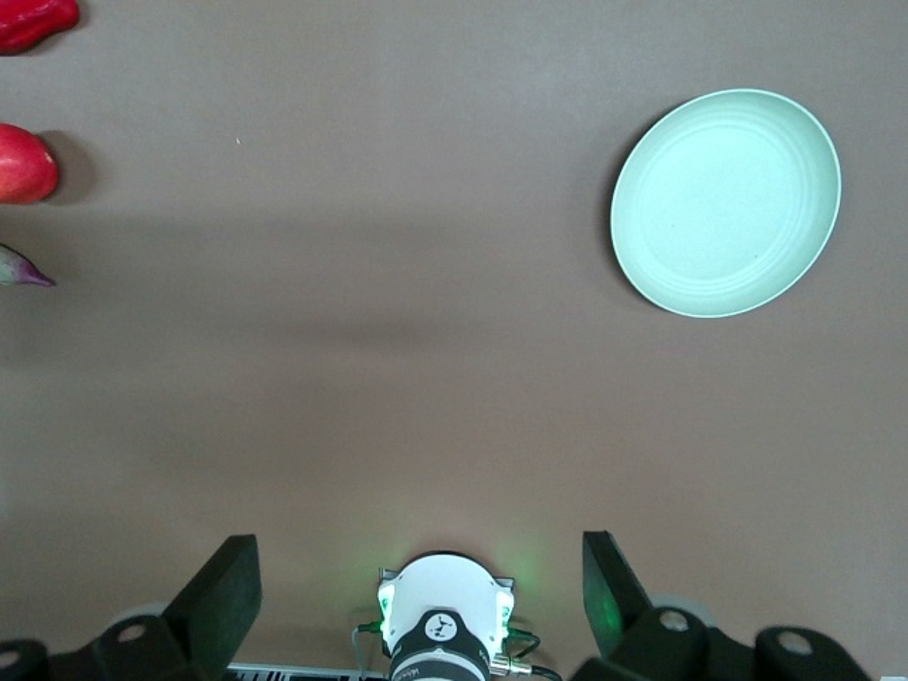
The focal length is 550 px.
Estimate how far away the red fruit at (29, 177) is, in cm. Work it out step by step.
Actual span ~ 6.8 cm
Opposite edges: (29, 132), (29, 202)
Span in pixels = 202 - 132 = 70 px
Depth = focal length * actual span / span in pixels = 550 * 6.8 / 70 = 53.4 cm
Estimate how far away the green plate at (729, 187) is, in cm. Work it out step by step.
Actual span ~ 22.2 cm
Opposite edges: (651, 128), (800, 277)
Span in pixels = sqrt((800 - 651)**2 + (277 - 128)**2) = 211 px
Depth = focal length * actual span / span in pixels = 550 * 22.2 / 211 = 57.9 cm
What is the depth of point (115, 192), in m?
0.590
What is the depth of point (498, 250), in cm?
59.7
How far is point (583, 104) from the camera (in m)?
0.541
